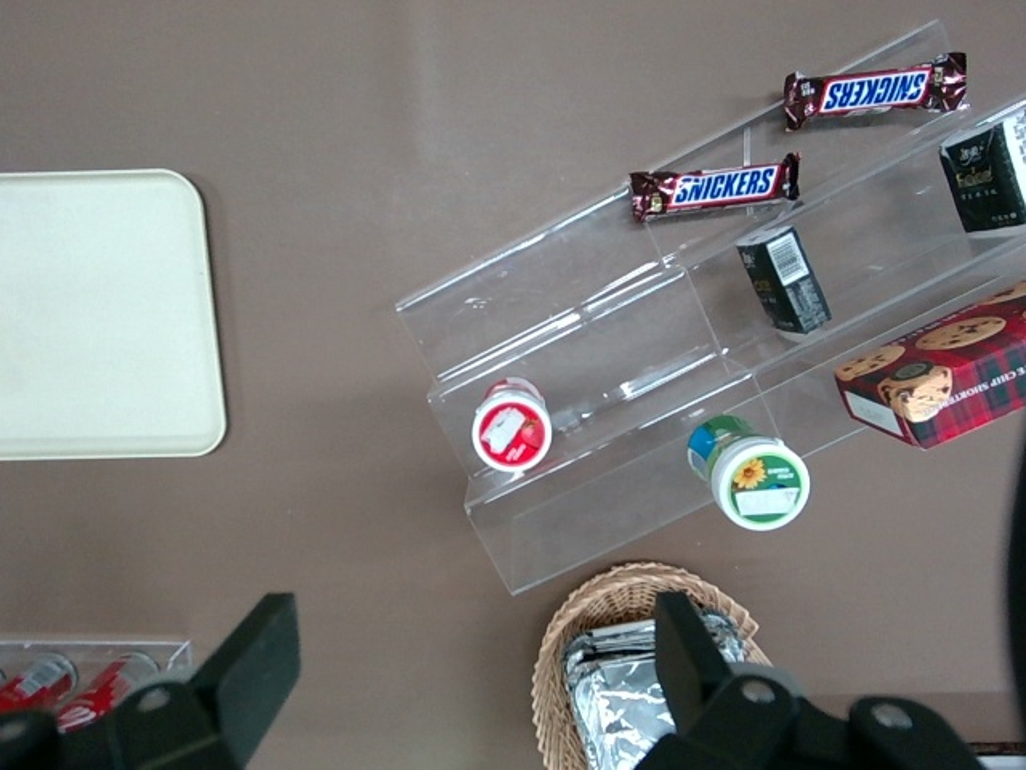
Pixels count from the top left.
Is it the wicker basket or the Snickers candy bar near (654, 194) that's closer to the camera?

the Snickers candy bar

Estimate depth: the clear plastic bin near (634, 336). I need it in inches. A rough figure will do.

about 22 inches

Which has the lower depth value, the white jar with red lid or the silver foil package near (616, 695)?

the white jar with red lid

